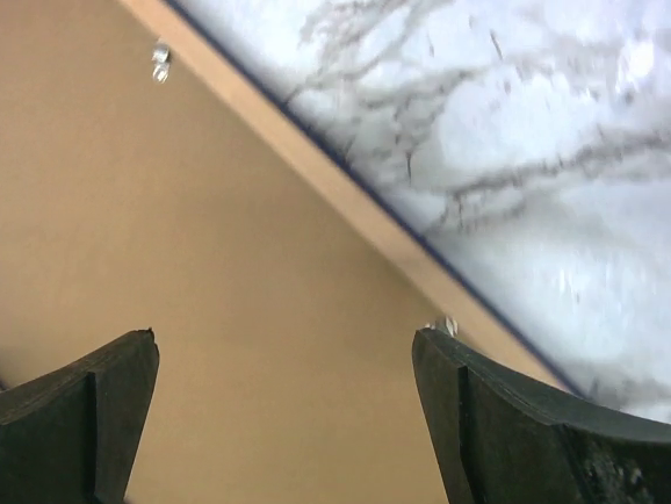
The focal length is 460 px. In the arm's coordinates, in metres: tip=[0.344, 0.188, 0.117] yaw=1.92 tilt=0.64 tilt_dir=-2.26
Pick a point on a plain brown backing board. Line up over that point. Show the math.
Plain brown backing board: at (105, 203)
Spot straight below the gripper: (358, 257)
Error right in the image ≈ -0.163 m
Error up in the image ≈ 0.021 m
Image right, in the arm's axes = (cos(yaw), sin(yaw)) = (cos(1.92), sin(1.92)) = (-0.342, 0.940)
Image up, in the arm's axes = (-sin(yaw), cos(yaw)) = (-0.940, -0.342)
Move = error right × image right + error up × image up = -0.163 × (-0.342, 0.940) + 0.021 × (-0.940, -0.342) = (0.036, -0.160) m
Goal = tip + move = (0.344, 0.188) + (0.036, -0.160) = (0.380, 0.028) m
Distance to move = √(0.036² + (-0.160)²) = 0.164 m
Lined up before moving (within 0.02 m)? 0.164 ≥ 0.02, so no
